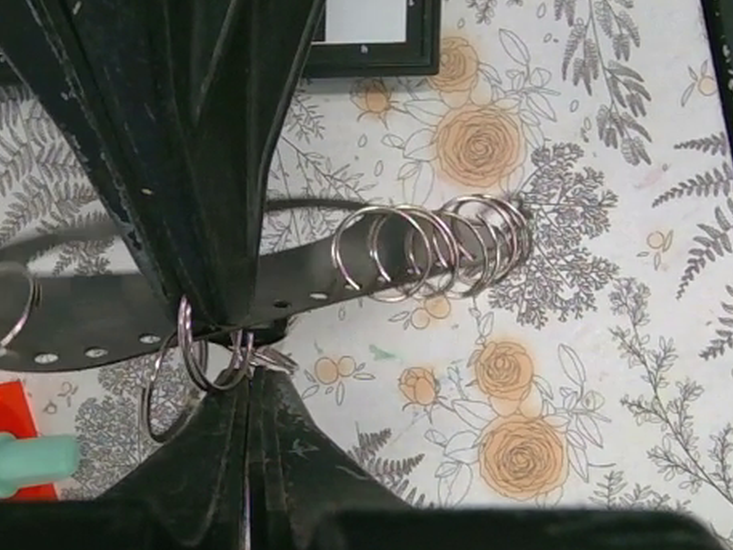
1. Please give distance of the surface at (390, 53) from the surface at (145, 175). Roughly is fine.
9 in.
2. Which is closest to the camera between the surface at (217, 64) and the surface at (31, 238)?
The surface at (217, 64).
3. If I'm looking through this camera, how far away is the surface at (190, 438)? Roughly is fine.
4 in.
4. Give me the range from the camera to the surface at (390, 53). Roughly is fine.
13 in.
